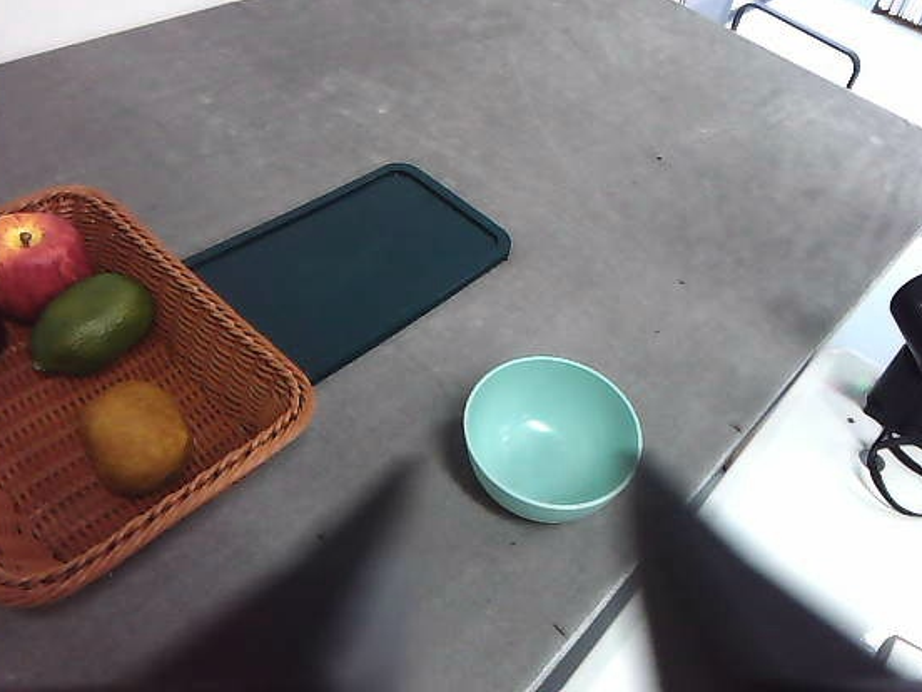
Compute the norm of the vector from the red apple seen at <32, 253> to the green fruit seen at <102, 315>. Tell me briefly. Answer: Looks like 63 mm.
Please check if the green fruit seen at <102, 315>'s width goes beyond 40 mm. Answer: Yep.
